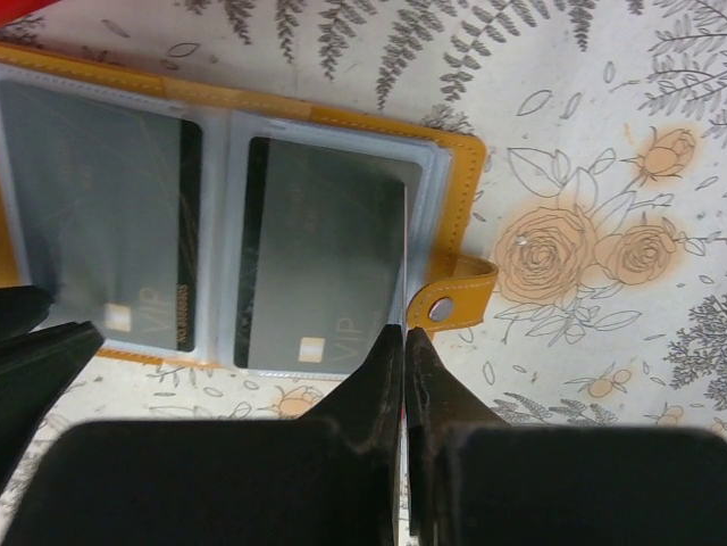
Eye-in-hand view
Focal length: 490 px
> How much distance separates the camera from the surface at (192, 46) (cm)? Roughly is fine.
~15 cm
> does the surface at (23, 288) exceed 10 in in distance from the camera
no
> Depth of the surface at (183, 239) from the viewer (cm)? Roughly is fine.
~16 cm
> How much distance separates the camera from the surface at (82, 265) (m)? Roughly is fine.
~0.17 m
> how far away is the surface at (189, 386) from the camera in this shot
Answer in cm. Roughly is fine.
~20 cm
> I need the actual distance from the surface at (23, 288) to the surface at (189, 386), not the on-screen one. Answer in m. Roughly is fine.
~0.07 m
